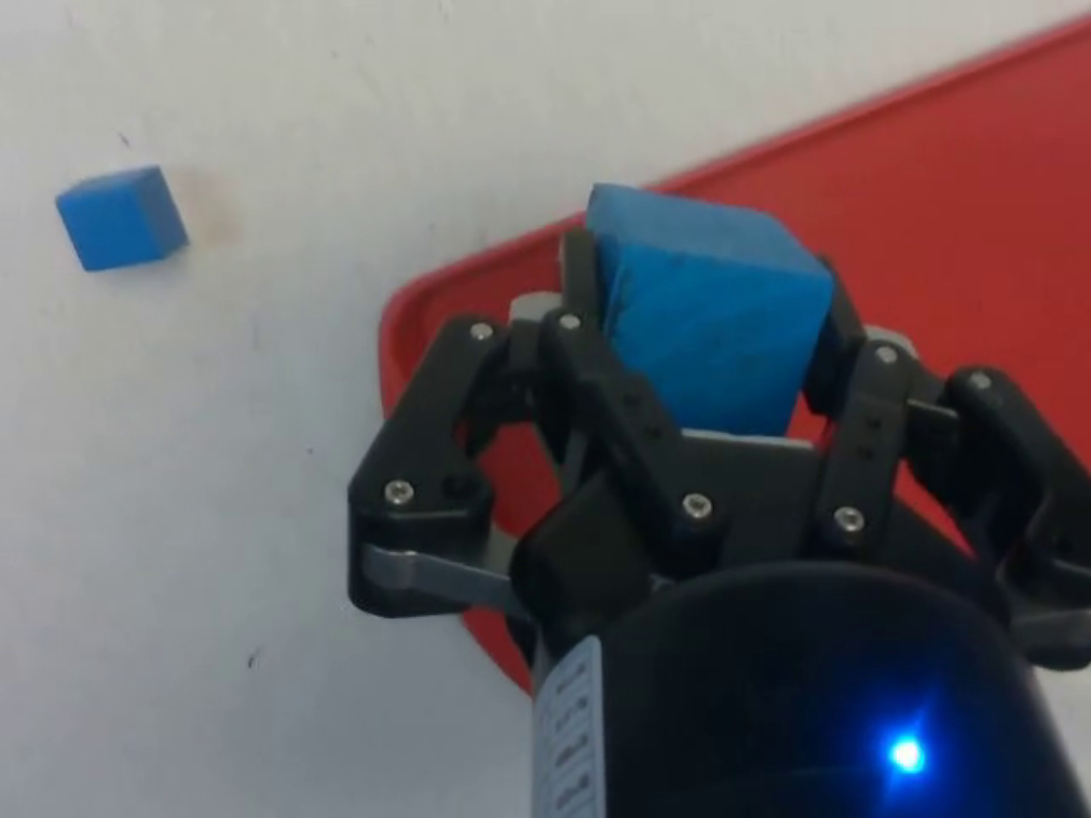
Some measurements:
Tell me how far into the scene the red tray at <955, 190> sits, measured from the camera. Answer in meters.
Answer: Measured from the camera, the red tray at <955, 190> is 0.386 meters away.
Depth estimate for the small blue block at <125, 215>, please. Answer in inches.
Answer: From the lens, the small blue block at <125, 215> is about 14.4 inches away.
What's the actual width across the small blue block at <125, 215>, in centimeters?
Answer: The estimated width of the small blue block at <125, 215> is 3.9 centimeters.
